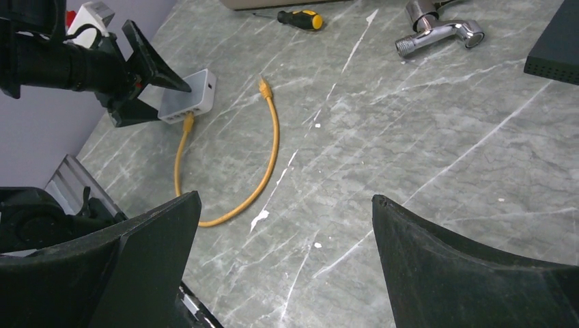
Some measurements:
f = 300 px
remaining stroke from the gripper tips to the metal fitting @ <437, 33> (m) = 0.22
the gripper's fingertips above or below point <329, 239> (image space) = above
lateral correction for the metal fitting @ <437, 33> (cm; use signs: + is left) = -16
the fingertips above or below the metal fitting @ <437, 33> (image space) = below
